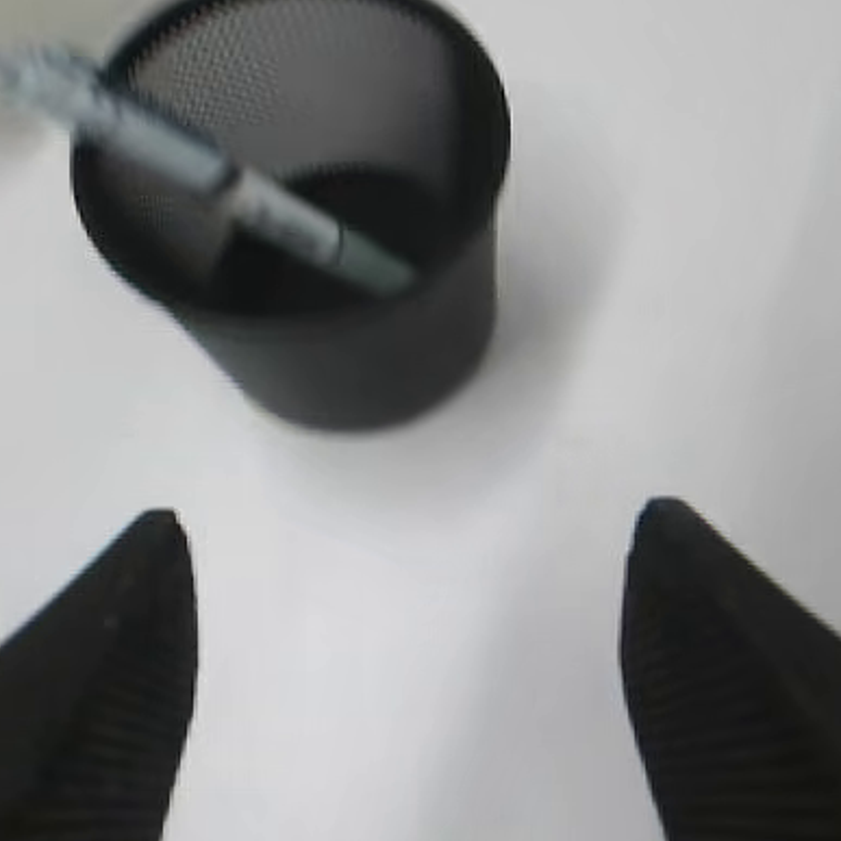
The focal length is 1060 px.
you're the gripper. is the pen at pixel [190, 168] less than 240 mm from your fingertips? Yes or no?
Answer:
yes
